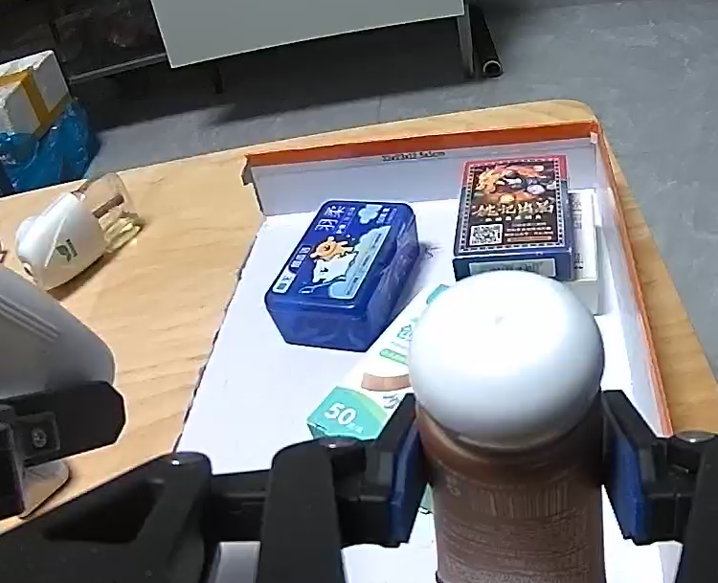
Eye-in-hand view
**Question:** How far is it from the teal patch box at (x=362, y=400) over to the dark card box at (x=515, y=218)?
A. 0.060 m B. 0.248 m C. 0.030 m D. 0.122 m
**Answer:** D.

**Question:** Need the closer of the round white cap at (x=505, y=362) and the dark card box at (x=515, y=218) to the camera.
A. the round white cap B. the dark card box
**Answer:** A.

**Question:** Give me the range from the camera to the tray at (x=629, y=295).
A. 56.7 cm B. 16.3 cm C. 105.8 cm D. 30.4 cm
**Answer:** D.

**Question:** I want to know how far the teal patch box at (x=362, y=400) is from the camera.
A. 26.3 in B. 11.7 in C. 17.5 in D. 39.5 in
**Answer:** B.

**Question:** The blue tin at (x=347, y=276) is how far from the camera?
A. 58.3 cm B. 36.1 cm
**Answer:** B.

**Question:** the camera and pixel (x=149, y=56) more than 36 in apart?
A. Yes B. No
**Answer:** A.

